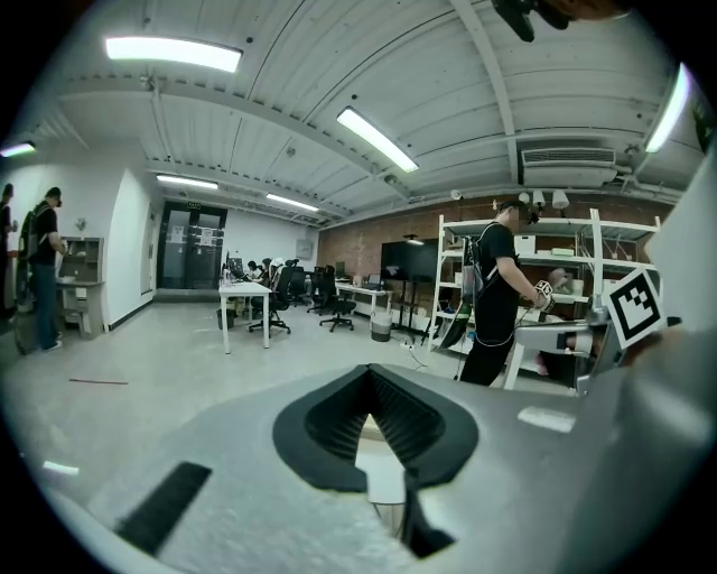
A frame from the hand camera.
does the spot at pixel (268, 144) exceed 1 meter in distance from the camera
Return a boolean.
true
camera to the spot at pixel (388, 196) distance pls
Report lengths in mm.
Its depth is about 4305 millimeters.
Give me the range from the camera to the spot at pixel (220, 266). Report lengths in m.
Looks like 4.674 meters.
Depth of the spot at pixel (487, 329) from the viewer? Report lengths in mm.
About 980 millimeters from the camera.
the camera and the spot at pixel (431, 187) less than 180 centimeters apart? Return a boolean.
false
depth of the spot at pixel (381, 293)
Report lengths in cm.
I'd estimate 359.8 centimeters.
